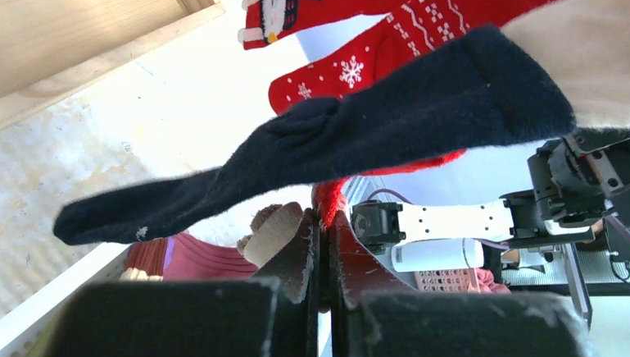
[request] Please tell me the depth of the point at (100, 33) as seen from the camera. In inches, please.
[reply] 15.0 in
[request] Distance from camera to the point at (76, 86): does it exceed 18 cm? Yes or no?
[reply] Yes
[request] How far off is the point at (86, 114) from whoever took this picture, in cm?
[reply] 36.0 cm
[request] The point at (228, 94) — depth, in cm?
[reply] 53.1 cm
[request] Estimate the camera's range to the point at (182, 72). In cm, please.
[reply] 46.9 cm
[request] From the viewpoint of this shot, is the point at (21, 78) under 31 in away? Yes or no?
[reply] Yes
